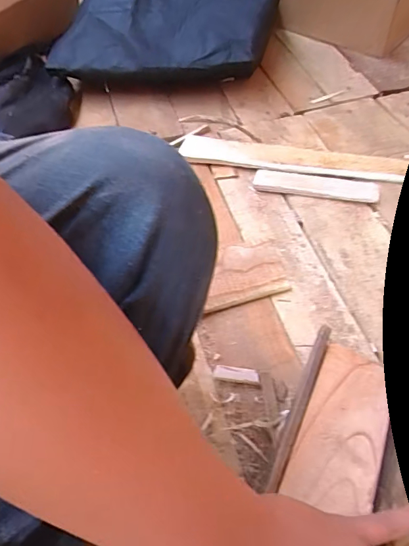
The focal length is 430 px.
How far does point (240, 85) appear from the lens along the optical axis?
26.78 inches

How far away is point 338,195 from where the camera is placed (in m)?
0.53

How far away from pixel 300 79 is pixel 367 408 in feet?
1.82

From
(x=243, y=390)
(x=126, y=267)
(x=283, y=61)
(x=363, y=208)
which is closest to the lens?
(x=126, y=267)

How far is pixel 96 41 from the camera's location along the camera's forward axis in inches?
24.96

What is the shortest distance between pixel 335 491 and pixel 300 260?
253 mm

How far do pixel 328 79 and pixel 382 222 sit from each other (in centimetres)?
30.8

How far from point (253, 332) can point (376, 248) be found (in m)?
0.18

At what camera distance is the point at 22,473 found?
157 millimetres

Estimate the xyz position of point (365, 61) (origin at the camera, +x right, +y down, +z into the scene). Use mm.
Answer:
(262, -344, 694)

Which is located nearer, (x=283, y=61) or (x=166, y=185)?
(x=166, y=185)

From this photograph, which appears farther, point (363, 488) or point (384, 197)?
point (384, 197)

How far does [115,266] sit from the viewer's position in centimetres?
19.0

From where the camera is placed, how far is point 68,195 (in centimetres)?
19.0

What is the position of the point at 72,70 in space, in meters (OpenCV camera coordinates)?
(-0.198, -0.303, 0.636)

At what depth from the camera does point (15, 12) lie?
2.192ft

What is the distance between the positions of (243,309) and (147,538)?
285mm

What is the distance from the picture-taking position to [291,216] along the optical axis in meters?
0.52

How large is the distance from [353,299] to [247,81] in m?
0.42

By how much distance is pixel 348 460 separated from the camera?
0.979 ft

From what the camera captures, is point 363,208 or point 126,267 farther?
point 363,208

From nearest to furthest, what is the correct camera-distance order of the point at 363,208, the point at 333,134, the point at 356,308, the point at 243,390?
1. the point at 243,390
2. the point at 356,308
3. the point at 363,208
4. the point at 333,134

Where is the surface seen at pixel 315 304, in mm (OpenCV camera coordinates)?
(116, 33, 445)
